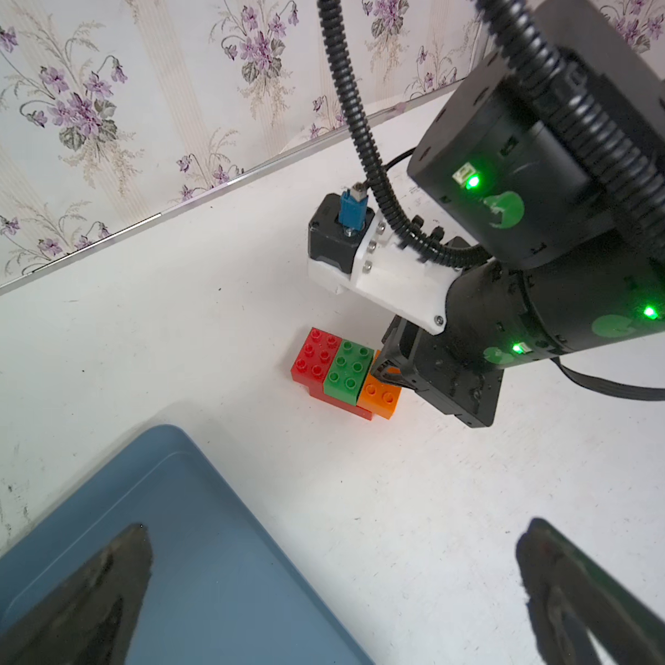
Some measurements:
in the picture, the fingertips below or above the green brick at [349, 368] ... below
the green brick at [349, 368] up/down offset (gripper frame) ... down by 9.4 centimeters
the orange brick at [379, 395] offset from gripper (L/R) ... right by 3.5 centimeters
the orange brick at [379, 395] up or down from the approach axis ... down
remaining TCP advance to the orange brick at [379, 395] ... 19.8 centimeters
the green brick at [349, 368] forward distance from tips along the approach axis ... 22.1 centimeters
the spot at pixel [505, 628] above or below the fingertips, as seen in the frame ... below
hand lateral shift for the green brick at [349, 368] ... right by 1.1 centimeters
